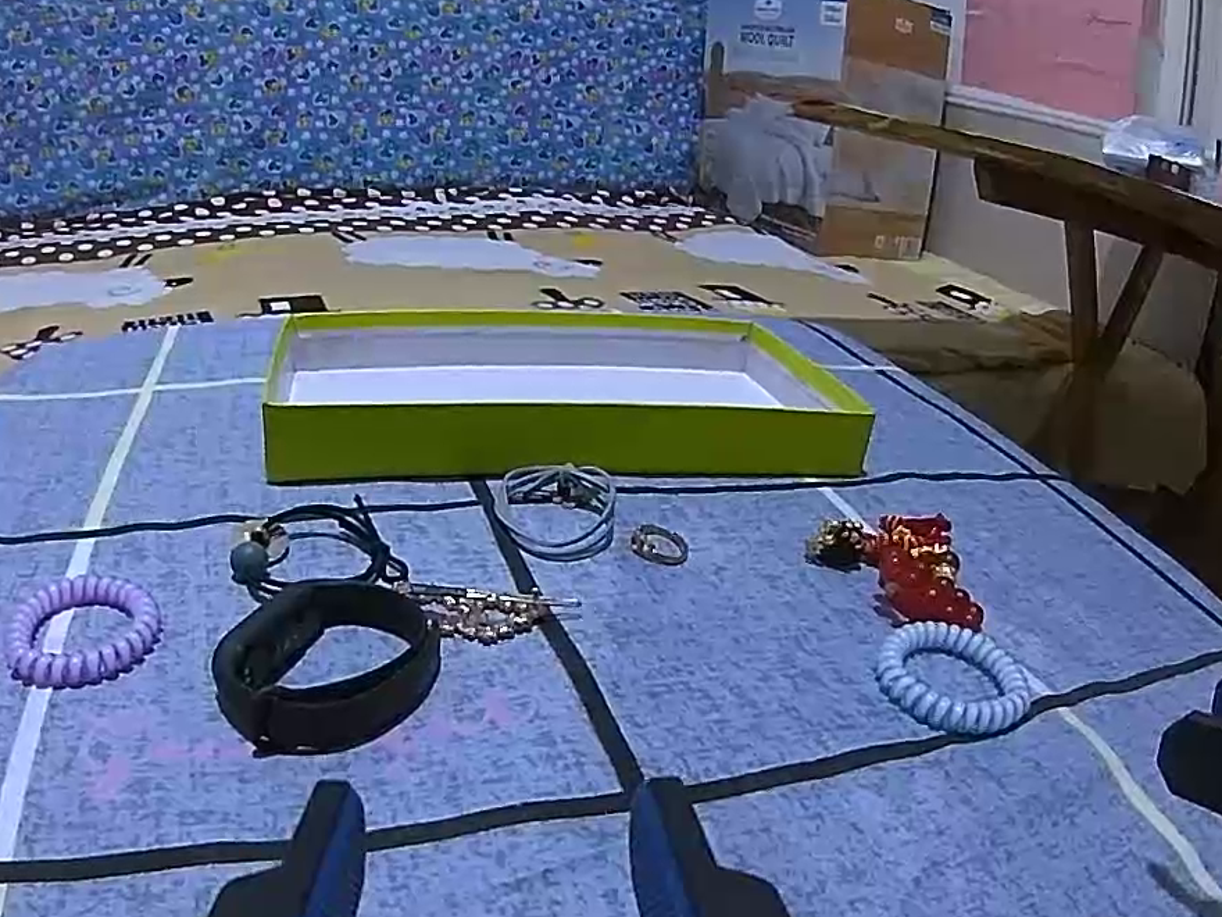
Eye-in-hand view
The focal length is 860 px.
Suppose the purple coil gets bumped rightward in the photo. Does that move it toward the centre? Yes.
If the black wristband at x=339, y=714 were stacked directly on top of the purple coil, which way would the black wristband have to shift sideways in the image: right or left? Left.
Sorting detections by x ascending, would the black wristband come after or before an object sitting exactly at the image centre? Before.
